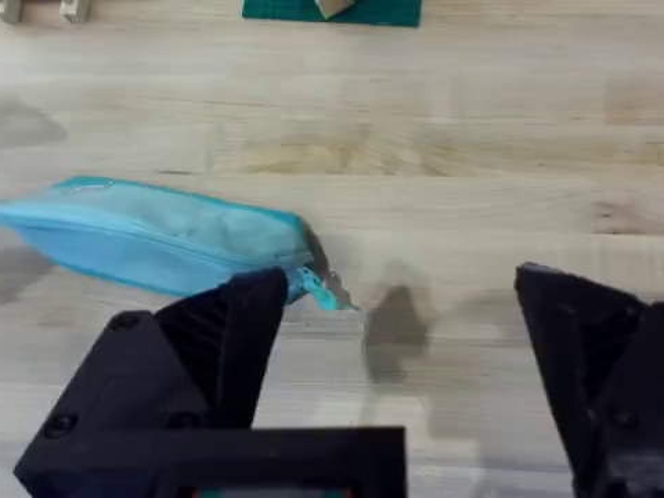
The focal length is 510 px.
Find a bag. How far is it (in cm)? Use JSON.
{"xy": [152, 237], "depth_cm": 32.7}
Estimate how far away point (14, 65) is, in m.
0.468
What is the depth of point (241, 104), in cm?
44.3
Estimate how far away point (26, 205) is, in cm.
34.2
